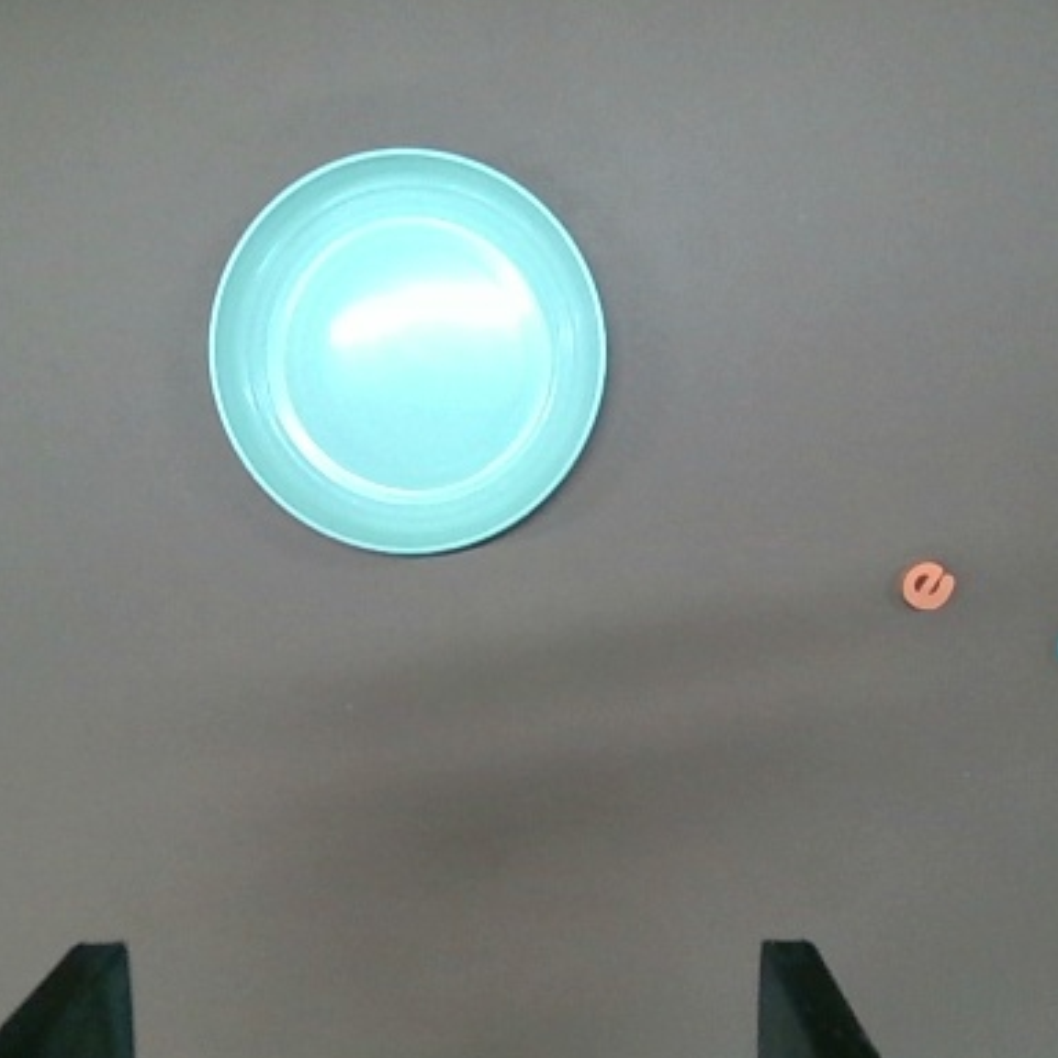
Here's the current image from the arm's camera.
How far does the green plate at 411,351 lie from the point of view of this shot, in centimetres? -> I'd say 54.2 cm.
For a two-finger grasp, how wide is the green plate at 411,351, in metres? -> Maybe 0.198 m.
